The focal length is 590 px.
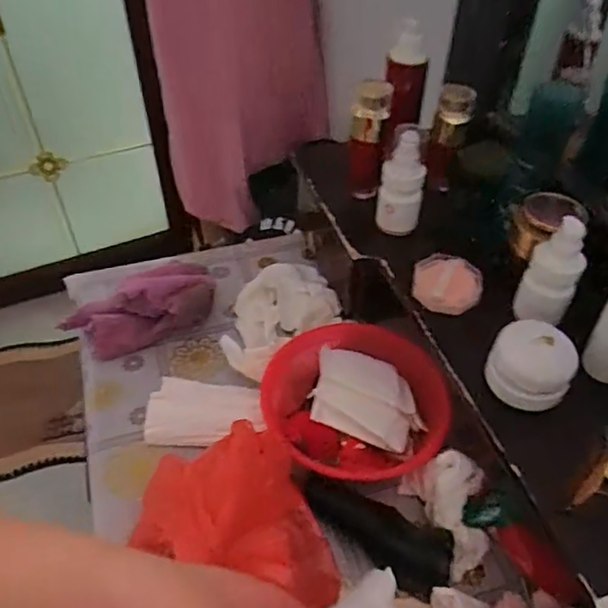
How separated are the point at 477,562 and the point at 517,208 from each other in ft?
1.06

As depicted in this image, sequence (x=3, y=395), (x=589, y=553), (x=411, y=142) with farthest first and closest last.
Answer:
1. (x=3, y=395)
2. (x=411, y=142)
3. (x=589, y=553)

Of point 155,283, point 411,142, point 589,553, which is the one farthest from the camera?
point 155,283

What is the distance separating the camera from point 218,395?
1.981 feet

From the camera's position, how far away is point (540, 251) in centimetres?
49.4

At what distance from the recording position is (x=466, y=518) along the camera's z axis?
509 millimetres

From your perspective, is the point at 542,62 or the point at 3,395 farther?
the point at 3,395

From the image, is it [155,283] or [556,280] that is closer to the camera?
[556,280]

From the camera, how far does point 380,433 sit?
1.738ft

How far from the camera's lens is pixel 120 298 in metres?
0.64

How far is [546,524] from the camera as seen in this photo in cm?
48.7

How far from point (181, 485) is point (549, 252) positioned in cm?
34.9

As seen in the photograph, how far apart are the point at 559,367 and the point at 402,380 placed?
179 millimetres

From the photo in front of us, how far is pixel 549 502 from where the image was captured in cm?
49.3

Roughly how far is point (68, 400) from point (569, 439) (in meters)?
1.32

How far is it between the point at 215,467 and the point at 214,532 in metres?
0.05

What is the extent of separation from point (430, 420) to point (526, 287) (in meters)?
0.15

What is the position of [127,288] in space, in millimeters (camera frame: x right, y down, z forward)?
(-192, -17, 638)

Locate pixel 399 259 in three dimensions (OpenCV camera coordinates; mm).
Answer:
(107, -49, 658)

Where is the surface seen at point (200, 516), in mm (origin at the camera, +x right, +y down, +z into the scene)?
(-76, 155, 429)

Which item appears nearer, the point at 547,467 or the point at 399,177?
the point at 547,467

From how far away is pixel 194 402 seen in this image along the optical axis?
1.963 ft

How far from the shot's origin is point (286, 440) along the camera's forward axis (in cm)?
53.3
